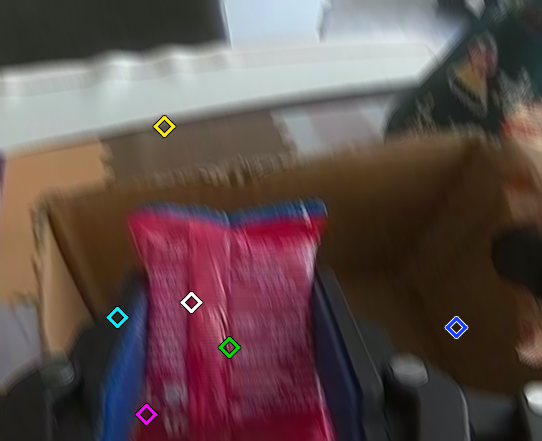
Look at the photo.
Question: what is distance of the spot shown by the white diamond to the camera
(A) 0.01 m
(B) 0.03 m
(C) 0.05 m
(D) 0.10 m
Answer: (D)

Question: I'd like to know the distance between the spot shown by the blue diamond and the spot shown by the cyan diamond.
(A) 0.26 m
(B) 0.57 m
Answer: (A)

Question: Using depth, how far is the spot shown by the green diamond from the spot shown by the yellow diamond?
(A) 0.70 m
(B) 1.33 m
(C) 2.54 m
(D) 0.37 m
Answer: (D)

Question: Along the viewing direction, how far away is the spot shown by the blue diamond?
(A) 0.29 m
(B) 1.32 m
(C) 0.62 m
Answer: (A)

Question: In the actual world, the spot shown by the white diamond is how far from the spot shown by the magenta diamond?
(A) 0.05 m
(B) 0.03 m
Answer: (B)

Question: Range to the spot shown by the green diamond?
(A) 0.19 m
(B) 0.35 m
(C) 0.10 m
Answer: (C)

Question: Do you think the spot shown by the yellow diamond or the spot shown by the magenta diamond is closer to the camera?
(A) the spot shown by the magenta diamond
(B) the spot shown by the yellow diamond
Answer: (A)

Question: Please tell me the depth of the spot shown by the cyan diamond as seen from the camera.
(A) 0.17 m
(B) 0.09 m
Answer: (B)

